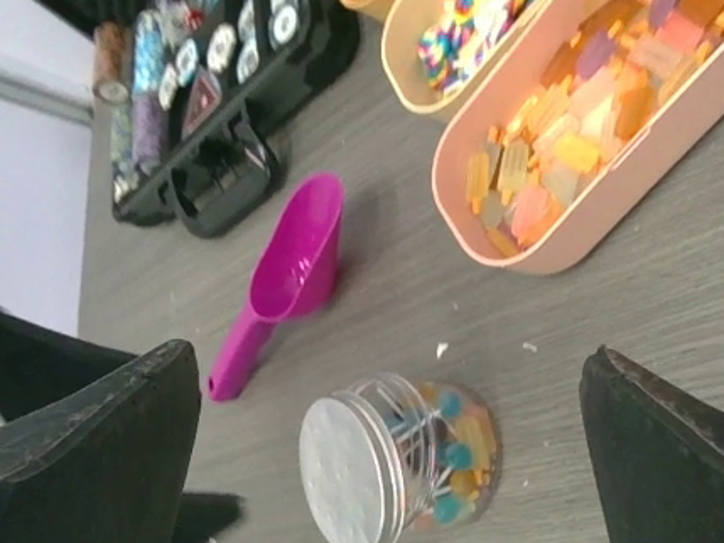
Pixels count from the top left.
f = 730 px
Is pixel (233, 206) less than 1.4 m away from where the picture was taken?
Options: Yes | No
Yes
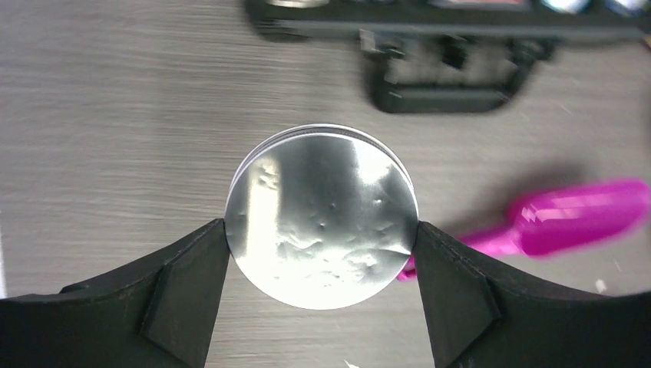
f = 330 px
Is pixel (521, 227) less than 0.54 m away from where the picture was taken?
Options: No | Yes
Yes
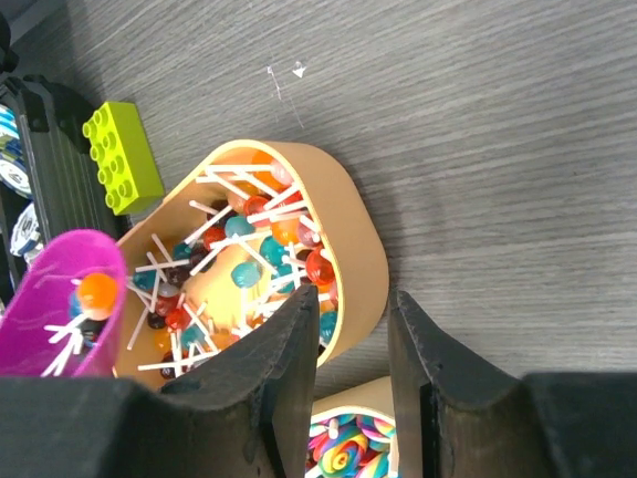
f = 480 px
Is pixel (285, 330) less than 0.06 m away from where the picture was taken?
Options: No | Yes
No
